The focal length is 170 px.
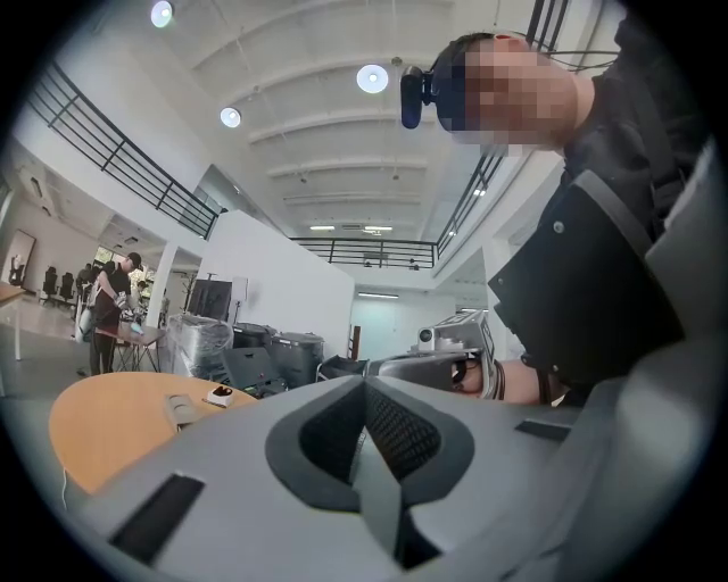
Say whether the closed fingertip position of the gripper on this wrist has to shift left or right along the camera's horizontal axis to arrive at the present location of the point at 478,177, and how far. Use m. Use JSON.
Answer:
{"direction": "right", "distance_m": 2.071}

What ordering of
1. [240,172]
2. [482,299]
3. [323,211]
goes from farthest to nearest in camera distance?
[323,211]
[482,299]
[240,172]

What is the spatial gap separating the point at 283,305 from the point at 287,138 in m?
5.299

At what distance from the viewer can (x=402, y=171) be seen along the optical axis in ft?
16.574

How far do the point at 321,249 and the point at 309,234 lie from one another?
11.285 ft

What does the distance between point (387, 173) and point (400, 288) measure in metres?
4.002

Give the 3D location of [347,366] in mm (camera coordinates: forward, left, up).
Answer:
(2465, 256, -1207)

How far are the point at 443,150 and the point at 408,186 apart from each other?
190.7 cm

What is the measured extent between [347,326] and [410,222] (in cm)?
631.1

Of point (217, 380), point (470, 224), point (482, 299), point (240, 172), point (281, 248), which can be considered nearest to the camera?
point (217, 380)

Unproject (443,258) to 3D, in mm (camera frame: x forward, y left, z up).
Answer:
(3556, -1740, 646)

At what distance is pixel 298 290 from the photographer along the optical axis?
123.34 inches

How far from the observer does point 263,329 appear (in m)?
2.285

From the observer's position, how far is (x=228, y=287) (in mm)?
2892

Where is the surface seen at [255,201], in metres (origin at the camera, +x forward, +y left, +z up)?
(5.364, 4.064, 3.221)

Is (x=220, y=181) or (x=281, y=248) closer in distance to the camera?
(x=281, y=248)

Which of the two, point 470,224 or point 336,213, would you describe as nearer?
point 470,224

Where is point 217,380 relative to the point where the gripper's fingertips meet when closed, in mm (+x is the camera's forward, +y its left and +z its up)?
(945, 1220, -715)

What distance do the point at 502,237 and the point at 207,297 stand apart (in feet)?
17.041

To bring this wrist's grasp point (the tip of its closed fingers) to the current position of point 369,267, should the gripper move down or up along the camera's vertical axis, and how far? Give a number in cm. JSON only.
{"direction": "up", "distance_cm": 61.5}

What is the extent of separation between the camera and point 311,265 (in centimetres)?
324.1

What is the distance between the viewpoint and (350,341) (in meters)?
4.465

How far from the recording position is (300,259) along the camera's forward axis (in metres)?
3.297

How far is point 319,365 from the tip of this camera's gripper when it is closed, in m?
2.284

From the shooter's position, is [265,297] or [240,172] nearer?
[265,297]

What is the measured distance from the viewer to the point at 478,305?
599.1 centimetres

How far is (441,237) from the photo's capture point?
447.2 centimetres
